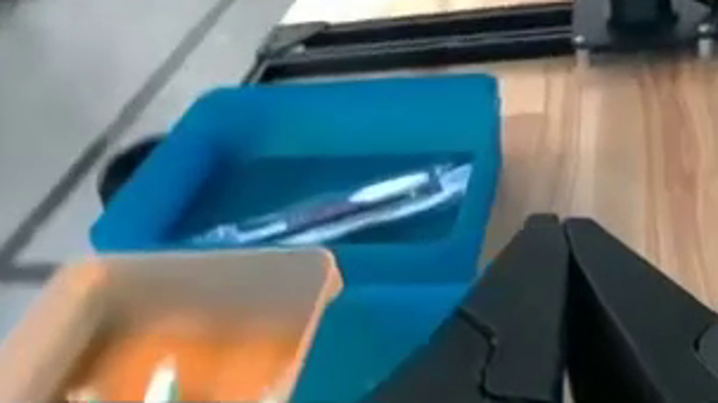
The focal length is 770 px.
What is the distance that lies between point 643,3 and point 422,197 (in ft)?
0.882

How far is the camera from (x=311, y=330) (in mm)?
417

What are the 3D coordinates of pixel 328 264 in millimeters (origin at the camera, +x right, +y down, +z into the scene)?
(-16, 35, 456)

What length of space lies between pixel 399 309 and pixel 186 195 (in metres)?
0.268

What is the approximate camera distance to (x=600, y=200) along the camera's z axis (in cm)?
52.4

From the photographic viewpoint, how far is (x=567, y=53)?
68.3 centimetres

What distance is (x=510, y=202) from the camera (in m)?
0.550

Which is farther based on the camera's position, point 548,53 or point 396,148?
point 548,53

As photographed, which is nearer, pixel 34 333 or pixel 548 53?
pixel 34 333

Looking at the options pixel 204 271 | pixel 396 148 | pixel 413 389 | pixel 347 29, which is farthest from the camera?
pixel 347 29

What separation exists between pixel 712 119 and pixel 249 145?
37.9cm

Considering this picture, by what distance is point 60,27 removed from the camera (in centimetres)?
353.4

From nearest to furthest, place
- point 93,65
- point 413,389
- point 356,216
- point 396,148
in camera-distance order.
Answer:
1. point 413,389
2. point 356,216
3. point 396,148
4. point 93,65

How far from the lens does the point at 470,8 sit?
77.7 cm

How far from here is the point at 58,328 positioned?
521 mm

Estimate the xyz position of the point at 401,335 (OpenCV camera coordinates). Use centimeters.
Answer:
(2.5, 7.3, 43.5)

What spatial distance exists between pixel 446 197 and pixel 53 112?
261.9 cm

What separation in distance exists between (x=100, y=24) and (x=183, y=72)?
794 millimetres

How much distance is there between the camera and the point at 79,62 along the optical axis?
318.5 centimetres

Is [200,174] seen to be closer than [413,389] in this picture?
No

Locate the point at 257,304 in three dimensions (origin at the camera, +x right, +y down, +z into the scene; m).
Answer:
(-0.060, 0.063, 0.501)

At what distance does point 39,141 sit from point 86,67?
19.39 inches

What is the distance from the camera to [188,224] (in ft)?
2.062
